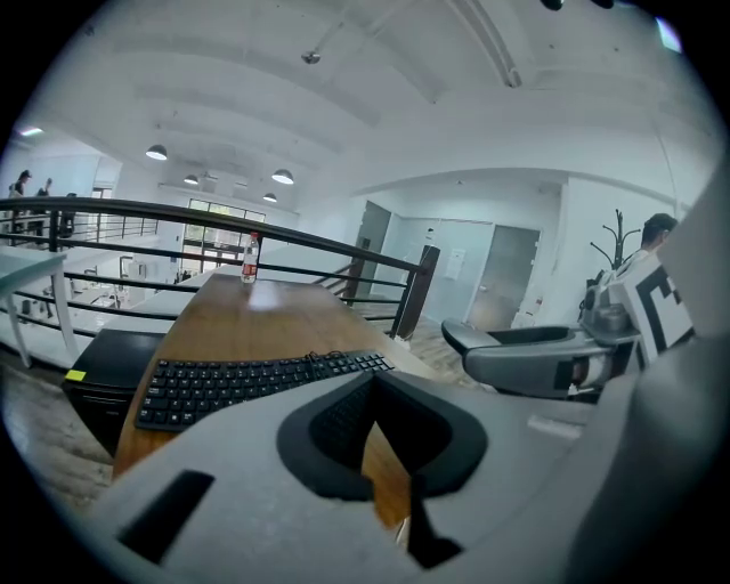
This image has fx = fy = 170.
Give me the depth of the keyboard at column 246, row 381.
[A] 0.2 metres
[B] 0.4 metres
[A] 0.2 metres

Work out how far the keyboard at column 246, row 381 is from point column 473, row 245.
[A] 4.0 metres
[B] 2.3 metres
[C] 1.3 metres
[A] 4.0 metres

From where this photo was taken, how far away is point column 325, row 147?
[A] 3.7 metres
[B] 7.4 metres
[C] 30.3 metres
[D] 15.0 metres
[A] 3.7 metres

